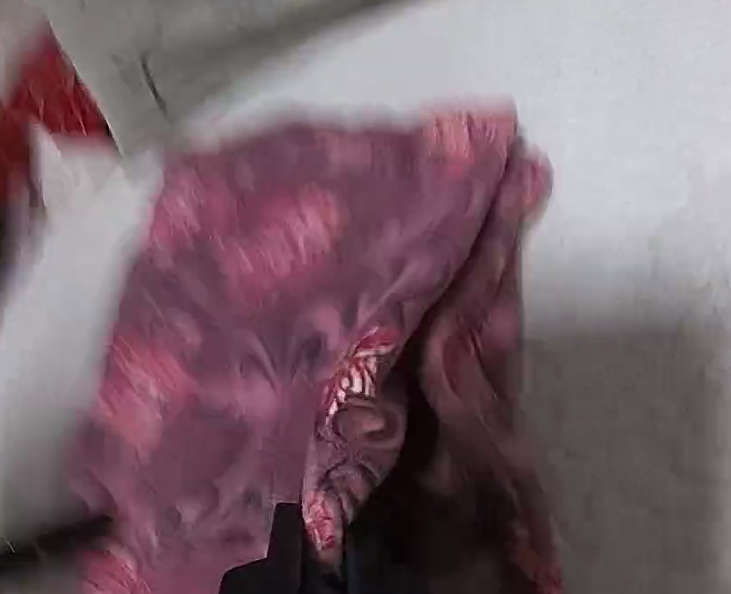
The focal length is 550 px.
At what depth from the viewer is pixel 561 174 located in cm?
21.0

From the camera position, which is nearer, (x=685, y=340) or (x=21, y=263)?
(x=685, y=340)

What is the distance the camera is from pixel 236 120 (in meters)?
0.443

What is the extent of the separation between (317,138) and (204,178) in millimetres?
66

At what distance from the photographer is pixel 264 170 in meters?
0.236

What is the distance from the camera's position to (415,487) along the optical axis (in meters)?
0.138

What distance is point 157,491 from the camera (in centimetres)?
17.6

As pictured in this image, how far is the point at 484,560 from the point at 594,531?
37 millimetres

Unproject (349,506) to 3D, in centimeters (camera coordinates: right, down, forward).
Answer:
(-0.3, 4.4, 11.1)

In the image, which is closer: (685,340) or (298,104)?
(685,340)

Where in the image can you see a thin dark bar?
(37,542)

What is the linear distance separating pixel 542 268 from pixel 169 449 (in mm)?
150

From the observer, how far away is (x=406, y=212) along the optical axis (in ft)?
0.614

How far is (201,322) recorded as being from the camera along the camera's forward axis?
0.210 meters

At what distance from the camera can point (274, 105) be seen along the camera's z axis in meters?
0.411

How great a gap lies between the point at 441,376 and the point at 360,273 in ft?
0.155

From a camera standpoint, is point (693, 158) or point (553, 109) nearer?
point (693, 158)

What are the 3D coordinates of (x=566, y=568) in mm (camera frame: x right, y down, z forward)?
(59, 74, 135)

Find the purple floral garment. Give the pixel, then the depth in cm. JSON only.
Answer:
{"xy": [305, 265], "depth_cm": 19.2}
